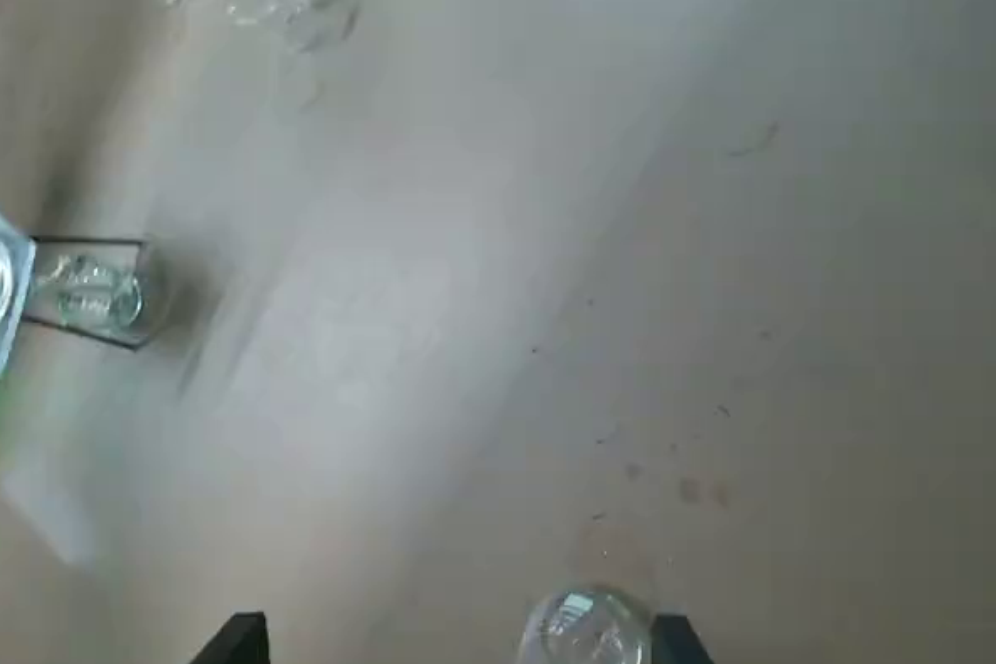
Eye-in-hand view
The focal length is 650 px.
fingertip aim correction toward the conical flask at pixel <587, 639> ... Right by 2.8 inches, then down by 6.4 inches
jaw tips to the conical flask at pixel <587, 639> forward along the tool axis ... 12.0 inches
